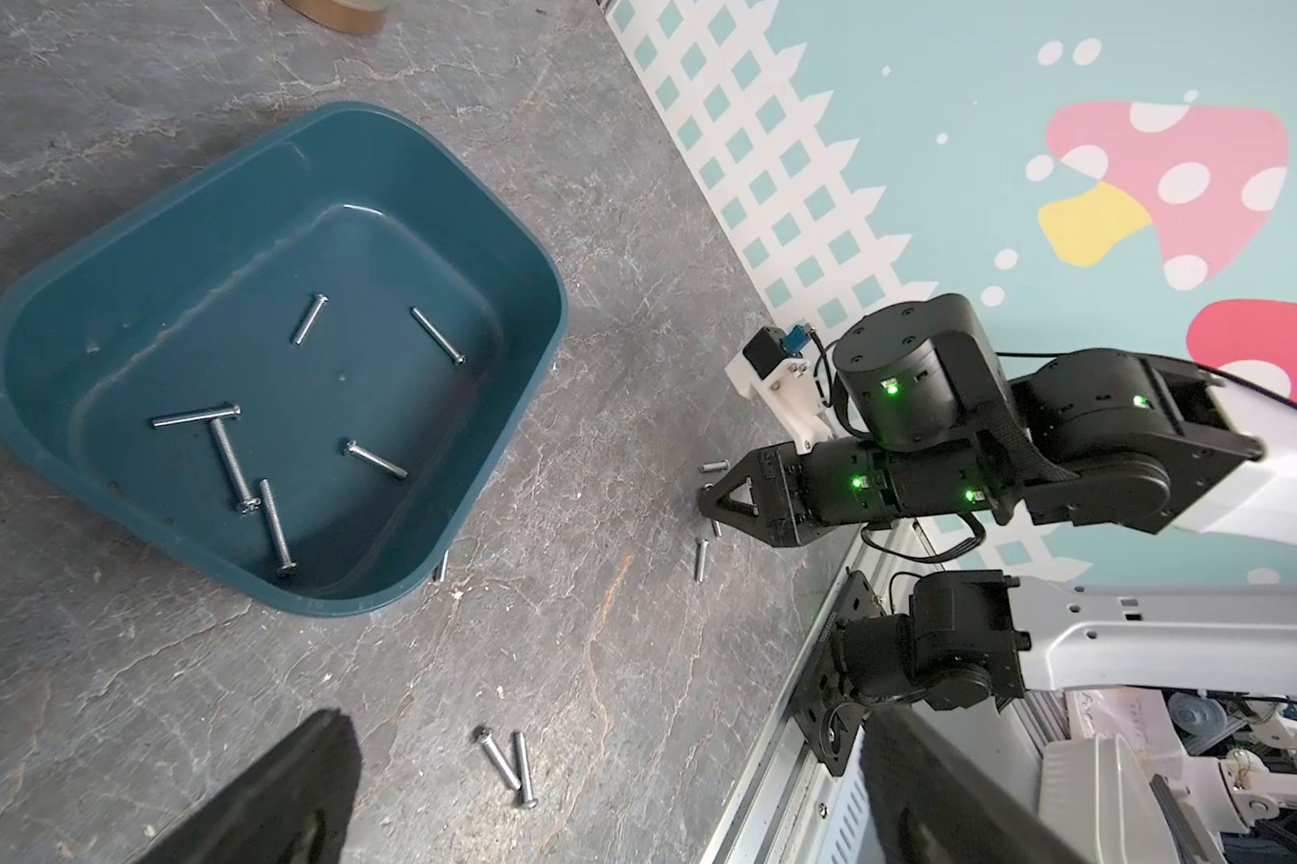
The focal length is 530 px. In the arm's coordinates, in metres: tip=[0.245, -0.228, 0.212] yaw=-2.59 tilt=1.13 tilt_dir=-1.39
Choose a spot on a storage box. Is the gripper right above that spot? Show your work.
Storage box: pixel (84, 312)
Where the gripper would land: (329, 761)
Error right in the image ≈ -0.130 m
Error up in the image ≈ 0.134 m
Image right, in the arm's axes = (cos(yaw), sin(yaw)) = (cos(-2.59), sin(-2.59)) = (-0.852, -0.524)
Image up, in the arm's axes = (-sin(yaw), cos(yaw)) = (0.524, -0.852)
Move = error right · image right + error up · image up = -0.130 · (-0.852, -0.524) + 0.134 · (0.524, -0.852) = (0.181, -0.046) m
Goal = tip + move = (0.245, -0.228) + (0.181, -0.046) = (0.426, -0.274) m
Length of the move = √(0.181² + (-0.046)²) = 0.187 m
Lined up (within 0.02 m)? 0.187 ≥ 0.02, so no
